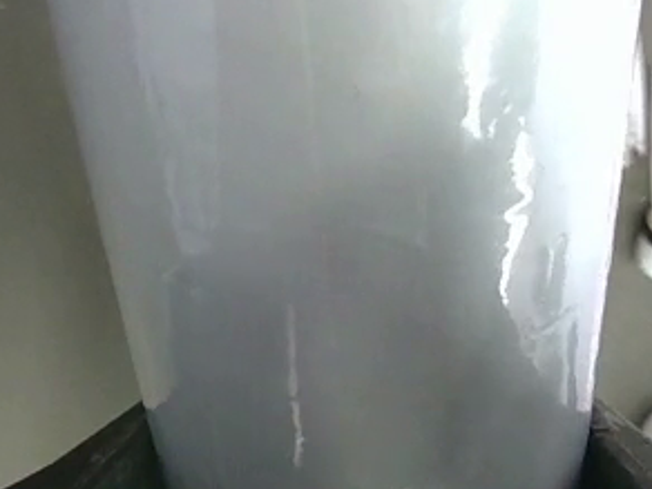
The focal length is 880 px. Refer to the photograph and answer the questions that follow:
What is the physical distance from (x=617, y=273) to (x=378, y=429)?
269 mm

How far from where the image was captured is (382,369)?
0.089 m

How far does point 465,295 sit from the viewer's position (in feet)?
0.286

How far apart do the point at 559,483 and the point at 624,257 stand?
0.802ft

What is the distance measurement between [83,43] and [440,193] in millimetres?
38

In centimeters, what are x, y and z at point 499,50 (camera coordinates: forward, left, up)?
(7.7, -1.5, 1.7)

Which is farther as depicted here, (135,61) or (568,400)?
(568,400)

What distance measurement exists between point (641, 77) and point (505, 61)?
0.250m

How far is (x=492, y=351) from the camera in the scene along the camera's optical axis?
0.092 m

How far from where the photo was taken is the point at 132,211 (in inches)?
3.69

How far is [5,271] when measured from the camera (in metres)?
0.211

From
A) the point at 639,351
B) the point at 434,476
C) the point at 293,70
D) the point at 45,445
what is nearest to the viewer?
the point at 293,70

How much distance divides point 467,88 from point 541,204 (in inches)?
0.65

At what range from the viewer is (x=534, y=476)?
0.345 feet

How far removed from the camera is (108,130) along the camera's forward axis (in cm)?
9.1

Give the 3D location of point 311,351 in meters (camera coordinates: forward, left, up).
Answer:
(0.089, 0.001, -0.011)

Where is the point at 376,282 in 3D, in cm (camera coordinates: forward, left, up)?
(8.5, -0.5, -0.4)

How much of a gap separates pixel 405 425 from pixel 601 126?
38mm

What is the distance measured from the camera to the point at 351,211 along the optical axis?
3.20 inches

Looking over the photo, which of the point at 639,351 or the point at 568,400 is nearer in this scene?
the point at 568,400

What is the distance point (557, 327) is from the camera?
0.097m

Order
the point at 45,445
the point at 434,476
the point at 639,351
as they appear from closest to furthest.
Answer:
1. the point at 434,476
2. the point at 45,445
3. the point at 639,351

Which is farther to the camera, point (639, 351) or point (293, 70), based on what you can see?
point (639, 351)
